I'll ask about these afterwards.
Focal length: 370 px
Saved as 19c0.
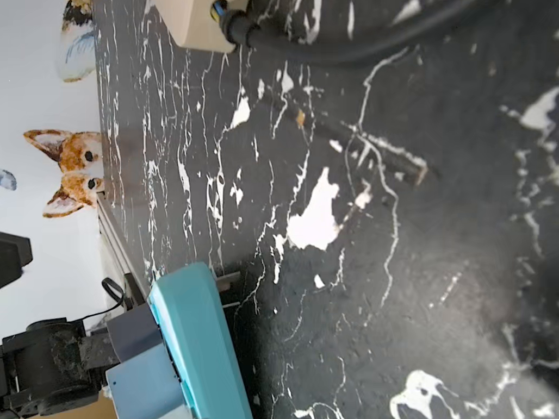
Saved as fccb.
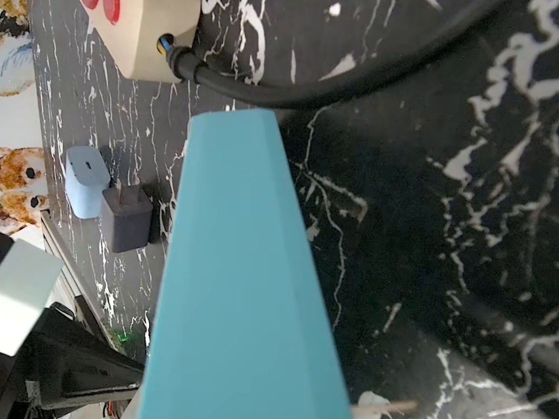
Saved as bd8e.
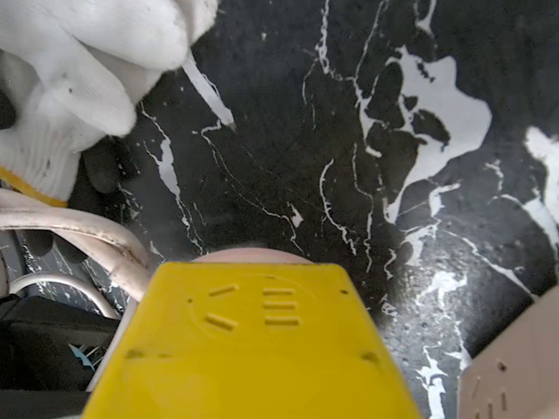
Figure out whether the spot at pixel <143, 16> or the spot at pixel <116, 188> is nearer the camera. the spot at pixel <143, 16>
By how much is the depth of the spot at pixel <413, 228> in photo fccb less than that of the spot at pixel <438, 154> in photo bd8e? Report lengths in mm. 27mm
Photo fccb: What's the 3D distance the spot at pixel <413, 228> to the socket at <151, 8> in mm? roughly 133mm
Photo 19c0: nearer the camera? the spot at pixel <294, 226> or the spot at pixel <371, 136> the spot at pixel <371, 136>
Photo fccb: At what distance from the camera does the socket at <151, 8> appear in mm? roughly 155mm
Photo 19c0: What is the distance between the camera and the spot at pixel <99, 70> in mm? roughly 472mm
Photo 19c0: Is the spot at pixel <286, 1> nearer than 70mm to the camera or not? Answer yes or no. no
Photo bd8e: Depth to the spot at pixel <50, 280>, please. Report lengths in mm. roughly 266mm
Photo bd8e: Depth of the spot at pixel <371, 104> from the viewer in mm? roughly 138mm
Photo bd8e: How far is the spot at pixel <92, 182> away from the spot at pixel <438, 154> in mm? roughly 175mm
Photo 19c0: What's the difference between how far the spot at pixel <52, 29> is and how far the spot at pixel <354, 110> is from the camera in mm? roughly 373mm
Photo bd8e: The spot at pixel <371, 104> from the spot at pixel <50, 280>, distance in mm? roughly 260mm
